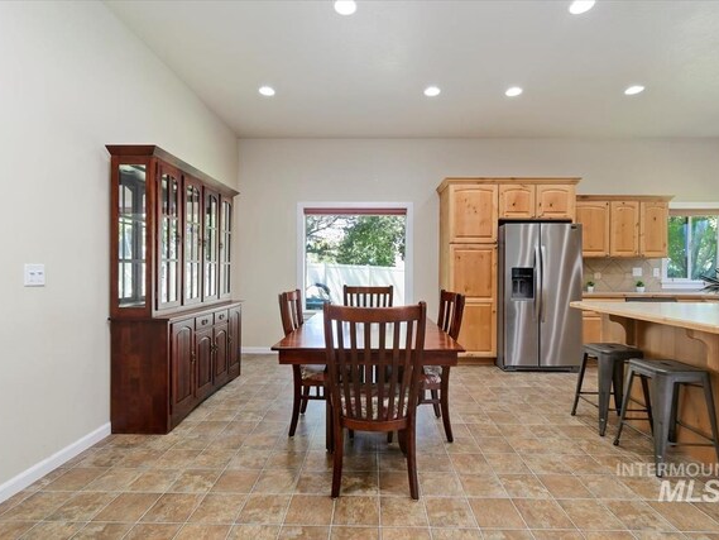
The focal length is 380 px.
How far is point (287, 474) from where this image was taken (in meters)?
2.18

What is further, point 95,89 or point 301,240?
point 301,240

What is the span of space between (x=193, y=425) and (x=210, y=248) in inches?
64.5

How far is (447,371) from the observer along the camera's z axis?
8.37ft

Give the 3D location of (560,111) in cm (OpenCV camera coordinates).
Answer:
(232, -182, 431)

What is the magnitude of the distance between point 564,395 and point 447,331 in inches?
63.6

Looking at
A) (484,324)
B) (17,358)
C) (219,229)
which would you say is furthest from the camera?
(484,324)

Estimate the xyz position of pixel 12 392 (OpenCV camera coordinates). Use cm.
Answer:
(-180, 63, 200)

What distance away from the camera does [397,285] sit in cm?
542

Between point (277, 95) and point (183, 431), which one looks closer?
point (183, 431)

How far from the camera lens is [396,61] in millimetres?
3306

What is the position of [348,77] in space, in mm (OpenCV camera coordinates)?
(-105, -1830, 3601)

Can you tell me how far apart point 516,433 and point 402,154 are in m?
3.78

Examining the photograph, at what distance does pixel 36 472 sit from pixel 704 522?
3419 millimetres

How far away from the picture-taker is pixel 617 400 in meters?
2.93

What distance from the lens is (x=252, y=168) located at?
17.4 feet

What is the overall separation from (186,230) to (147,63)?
1431 mm

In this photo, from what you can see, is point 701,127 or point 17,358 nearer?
point 17,358

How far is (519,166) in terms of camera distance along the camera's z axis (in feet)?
17.0

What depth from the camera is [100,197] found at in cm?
266

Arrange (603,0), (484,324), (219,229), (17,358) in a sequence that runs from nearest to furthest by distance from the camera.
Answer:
(17,358) < (603,0) < (219,229) < (484,324)

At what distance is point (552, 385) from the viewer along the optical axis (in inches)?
156

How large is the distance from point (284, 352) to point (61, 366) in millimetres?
1414
